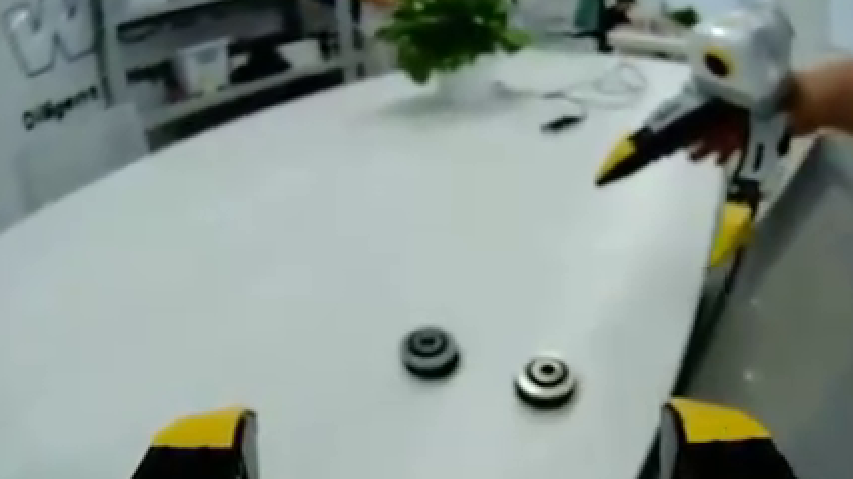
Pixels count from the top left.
The width of the small metal wheel at (431, 353) is 0.041 m.
